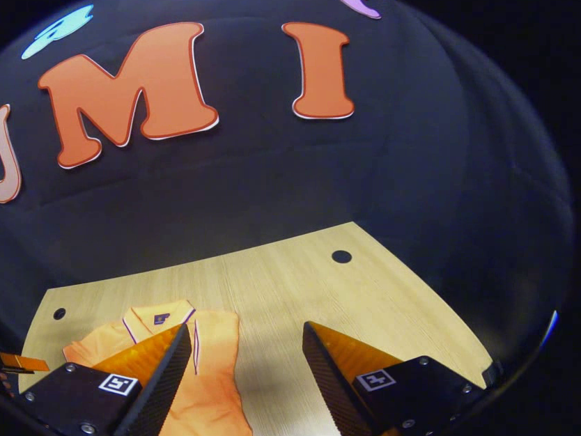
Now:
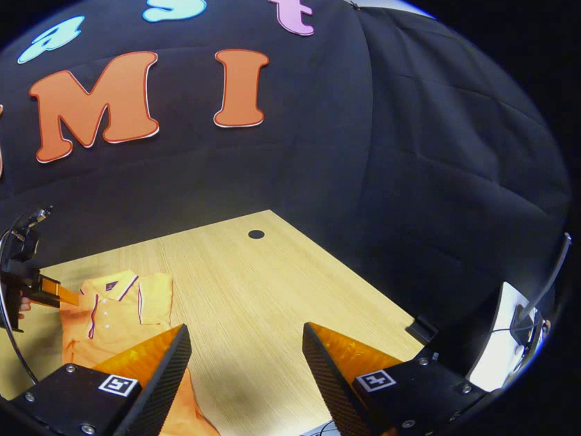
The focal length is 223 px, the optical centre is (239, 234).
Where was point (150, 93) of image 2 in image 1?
[201, 72]
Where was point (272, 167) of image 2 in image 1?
[362, 172]
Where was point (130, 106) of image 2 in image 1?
[175, 89]
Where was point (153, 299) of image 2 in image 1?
[214, 343]
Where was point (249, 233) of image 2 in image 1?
[333, 255]
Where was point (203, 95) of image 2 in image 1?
[273, 77]
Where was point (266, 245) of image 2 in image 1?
[354, 272]
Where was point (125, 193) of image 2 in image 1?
[177, 204]
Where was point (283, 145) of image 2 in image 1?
[375, 144]
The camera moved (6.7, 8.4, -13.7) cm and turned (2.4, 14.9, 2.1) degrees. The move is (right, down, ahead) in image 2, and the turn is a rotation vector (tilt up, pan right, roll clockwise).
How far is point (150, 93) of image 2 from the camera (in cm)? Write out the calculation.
In image 1: (201, 72)
Lens distortion: too large to triangulate
Depth by eye: about 42.6 cm
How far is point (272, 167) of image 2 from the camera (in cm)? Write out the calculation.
In image 1: (362, 172)
Lens distortion: too large to triangulate
Depth by eye: about 73.4 cm
